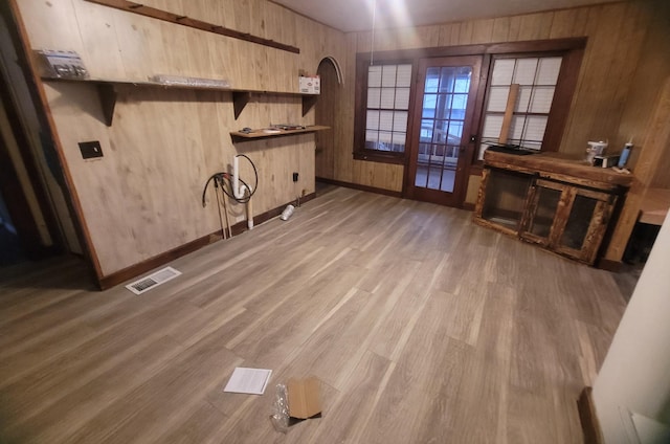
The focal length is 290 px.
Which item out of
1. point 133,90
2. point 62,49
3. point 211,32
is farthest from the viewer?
point 211,32

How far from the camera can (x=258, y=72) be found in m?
3.18

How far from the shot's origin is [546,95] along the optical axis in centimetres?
351

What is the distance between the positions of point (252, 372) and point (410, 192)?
379 centimetres

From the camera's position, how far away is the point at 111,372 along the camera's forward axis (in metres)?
1.60

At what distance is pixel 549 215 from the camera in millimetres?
3115

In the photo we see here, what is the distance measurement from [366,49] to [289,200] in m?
2.63

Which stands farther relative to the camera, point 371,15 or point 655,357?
point 371,15

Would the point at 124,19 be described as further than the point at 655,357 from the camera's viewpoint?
Yes

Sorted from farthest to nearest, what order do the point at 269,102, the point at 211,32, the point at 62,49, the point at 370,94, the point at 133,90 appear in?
the point at 370,94 → the point at 269,102 → the point at 211,32 → the point at 133,90 → the point at 62,49

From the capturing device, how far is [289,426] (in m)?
1.36

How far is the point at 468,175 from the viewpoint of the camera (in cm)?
417

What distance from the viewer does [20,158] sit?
247cm

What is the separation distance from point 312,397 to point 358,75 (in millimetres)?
4578

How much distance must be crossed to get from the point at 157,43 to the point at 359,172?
343 cm

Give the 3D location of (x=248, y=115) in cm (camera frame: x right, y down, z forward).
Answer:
(-97, -119, 323)

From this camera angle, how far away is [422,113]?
4.30 metres

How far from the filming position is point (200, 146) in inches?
110

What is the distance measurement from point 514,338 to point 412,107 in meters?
3.49

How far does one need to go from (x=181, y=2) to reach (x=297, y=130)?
5.26ft

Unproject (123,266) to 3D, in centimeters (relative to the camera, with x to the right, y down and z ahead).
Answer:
(-176, 37, 238)

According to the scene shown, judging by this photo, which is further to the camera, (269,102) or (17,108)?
(269,102)

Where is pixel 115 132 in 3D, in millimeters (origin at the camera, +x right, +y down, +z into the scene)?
(-1657, -676, 2172)
